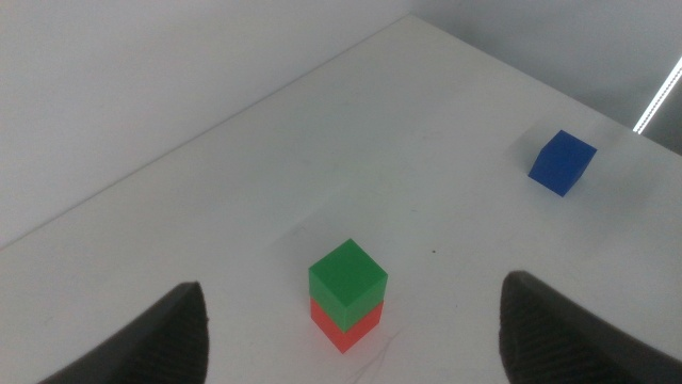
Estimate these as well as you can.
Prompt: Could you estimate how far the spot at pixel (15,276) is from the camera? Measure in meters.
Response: Approximately 0.557 meters.

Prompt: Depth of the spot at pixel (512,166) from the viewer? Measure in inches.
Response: Estimated at 26.1 inches.

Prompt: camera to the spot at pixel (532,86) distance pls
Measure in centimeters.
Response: About 77.8 centimeters.

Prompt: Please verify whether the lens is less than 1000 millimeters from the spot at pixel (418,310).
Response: yes

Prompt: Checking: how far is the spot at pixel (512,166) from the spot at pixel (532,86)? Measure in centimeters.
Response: Around 19.1 centimeters.

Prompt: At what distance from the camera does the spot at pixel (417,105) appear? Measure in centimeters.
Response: Roughly 76.7 centimeters from the viewpoint.

